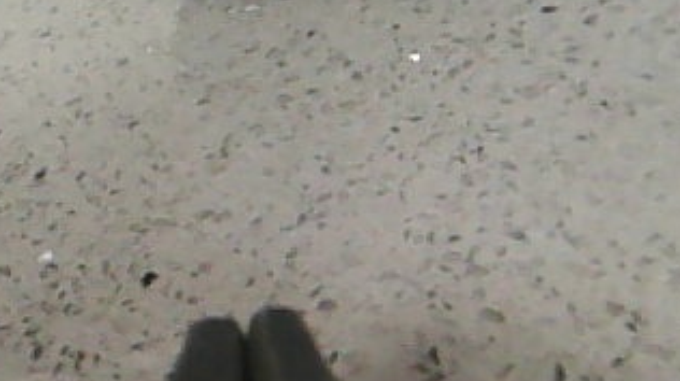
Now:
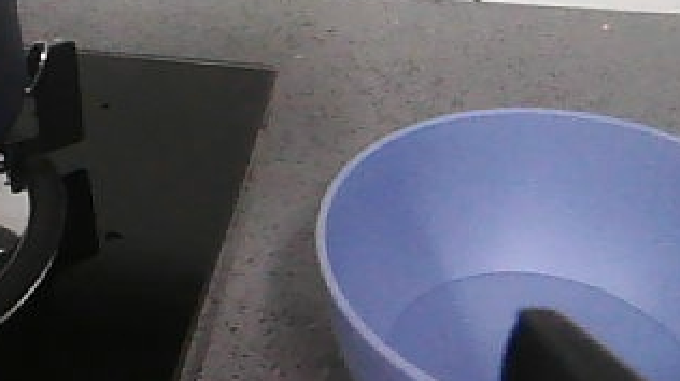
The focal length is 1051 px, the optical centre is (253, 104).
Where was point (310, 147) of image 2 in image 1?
out of view
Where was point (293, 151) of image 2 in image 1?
out of view
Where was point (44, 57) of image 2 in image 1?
out of view
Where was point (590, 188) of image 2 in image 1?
out of view
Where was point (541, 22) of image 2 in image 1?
out of view
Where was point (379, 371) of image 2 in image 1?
out of view
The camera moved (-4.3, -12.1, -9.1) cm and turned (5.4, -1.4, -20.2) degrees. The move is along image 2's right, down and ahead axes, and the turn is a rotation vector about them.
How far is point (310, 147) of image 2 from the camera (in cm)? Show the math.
Match in image 1: out of view, so can't triangulate
Depth by eye ~ 49.0 cm
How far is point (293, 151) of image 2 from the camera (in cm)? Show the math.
Match in image 1: out of view, so can't triangulate
Depth by eye ~ 48.6 cm
